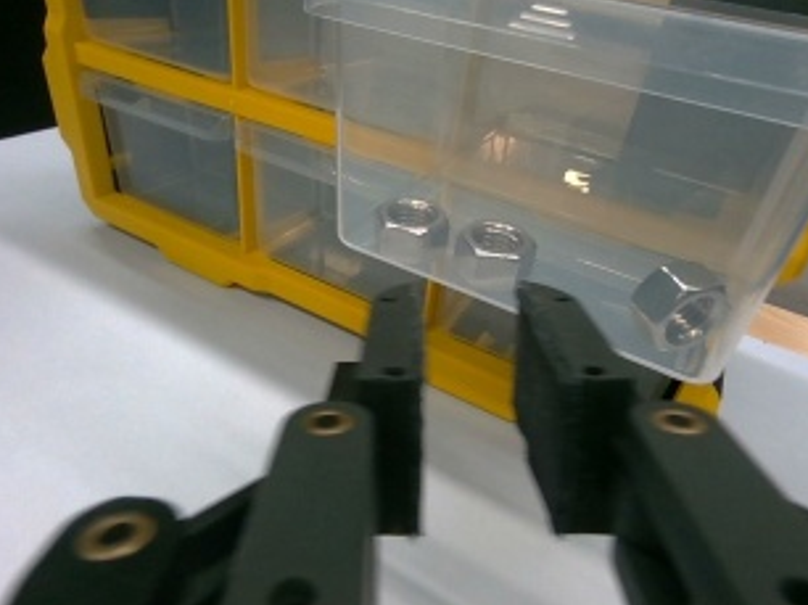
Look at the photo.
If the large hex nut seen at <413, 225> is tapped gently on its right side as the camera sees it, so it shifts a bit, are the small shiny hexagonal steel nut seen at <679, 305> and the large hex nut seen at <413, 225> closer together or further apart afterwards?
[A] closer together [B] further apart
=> [B]
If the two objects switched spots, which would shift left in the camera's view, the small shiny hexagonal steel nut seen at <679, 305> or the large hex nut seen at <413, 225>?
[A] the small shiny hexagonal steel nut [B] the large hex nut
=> [A]
